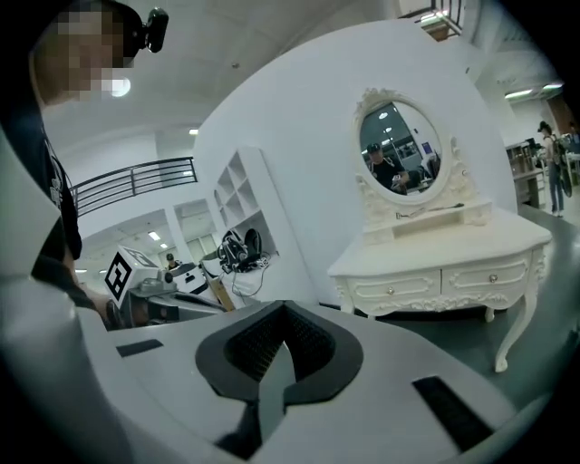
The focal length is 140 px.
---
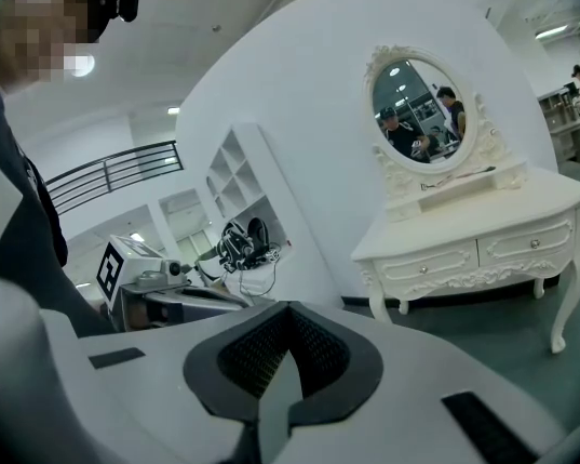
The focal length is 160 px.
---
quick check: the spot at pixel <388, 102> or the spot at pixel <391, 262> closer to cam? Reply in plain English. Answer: When the spot at pixel <388, 102> and the spot at pixel <391, 262> are compared by distance to the camera, the closer is the spot at pixel <391, 262>.
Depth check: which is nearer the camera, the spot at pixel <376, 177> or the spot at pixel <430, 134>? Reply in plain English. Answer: Of the two, the spot at pixel <376, 177> and the spot at pixel <430, 134>, the one nearest the camera is the spot at pixel <430, 134>.
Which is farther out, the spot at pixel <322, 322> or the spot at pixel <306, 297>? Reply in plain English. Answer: Of the spot at pixel <322, 322> and the spot at pixel <306, 297>, the more remote from the camera is the spot at pixel <306, 297>.
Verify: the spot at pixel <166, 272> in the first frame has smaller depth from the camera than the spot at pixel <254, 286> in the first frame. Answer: Yes.
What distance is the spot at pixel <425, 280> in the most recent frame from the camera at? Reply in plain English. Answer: In camera coordinates, the spot at pixel <425, 280> in the most recent frame has a depth of 48.5 cm.
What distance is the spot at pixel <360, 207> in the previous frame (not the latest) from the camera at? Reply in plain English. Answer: As far as I can tell, the spot at pixel <360, 207> in the previous frame (not the latest) is 81.2 cm from the camera.
